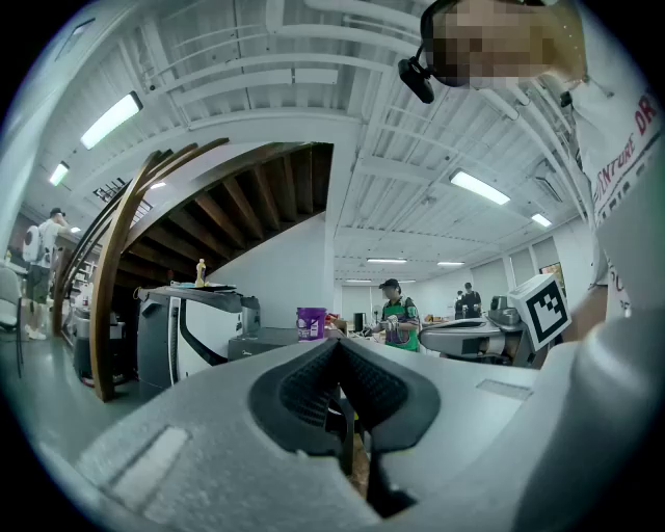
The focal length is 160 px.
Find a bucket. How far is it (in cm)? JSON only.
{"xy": [310, 322], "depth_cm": 75.7}
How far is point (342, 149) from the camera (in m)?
1.264
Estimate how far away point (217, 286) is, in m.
0.925
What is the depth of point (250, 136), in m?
1.061
